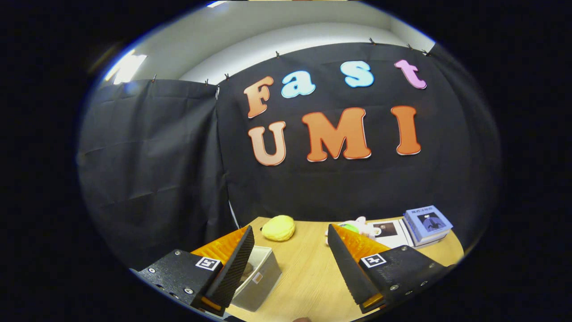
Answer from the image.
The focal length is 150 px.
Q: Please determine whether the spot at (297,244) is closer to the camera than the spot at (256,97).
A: Yes.
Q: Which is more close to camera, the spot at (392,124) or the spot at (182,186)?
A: The spot at (392,124).
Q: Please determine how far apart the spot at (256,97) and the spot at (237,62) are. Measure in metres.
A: 0.941 metres.
